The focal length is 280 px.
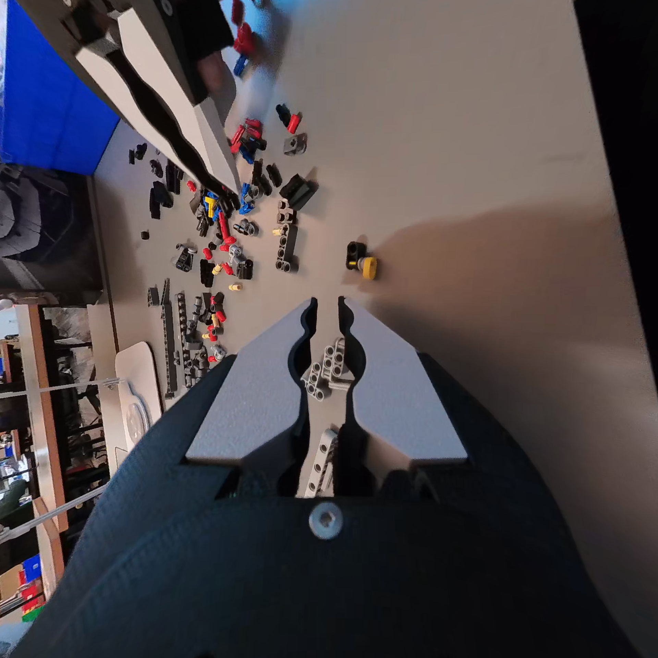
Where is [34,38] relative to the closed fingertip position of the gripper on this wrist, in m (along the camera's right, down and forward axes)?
(-0.275, -0.256, 0.106)

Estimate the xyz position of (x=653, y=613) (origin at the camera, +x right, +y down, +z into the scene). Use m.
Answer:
(0.113, 0.099, 0.096)

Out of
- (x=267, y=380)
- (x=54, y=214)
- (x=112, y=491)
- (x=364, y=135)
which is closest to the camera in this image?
(x=112, y=491)

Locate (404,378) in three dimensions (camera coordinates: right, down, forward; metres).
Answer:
(0.023, 0.015, 0.084)

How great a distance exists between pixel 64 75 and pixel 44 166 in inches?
7.74

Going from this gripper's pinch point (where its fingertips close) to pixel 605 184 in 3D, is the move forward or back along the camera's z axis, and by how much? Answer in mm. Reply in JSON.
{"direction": "back", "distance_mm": 56}

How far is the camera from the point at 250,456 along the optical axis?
6.4cm

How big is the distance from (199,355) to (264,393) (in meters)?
0.224

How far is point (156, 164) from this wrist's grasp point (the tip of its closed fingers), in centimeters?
29.6

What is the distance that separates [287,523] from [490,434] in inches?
2.04

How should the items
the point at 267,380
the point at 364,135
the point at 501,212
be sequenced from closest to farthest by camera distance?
the point at 267,380 < the point at 501,212 < the point at 364,135

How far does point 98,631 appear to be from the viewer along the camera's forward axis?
0.038 m

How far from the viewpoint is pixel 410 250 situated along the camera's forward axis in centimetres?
14.0

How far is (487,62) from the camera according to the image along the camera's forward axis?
11.4 centimetres

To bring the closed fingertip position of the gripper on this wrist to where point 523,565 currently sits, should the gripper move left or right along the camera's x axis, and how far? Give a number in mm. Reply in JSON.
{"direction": "right", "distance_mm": 31}

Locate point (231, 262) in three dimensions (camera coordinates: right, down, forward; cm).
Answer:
(-8.0, -5.5, 22.7)

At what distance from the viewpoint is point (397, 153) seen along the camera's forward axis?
0.463 ft

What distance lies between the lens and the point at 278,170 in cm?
19.4

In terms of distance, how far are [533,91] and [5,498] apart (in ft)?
12.837

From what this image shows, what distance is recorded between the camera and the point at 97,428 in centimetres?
354.4

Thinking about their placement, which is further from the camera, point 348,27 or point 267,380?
point 348,27

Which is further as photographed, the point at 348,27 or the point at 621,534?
the point at 348,27

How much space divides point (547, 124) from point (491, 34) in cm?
4.7

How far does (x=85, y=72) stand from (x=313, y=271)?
18.1 cm

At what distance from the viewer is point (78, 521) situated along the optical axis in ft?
4.495

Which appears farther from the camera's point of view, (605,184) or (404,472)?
(605,184)

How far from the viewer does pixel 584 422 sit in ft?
0.341
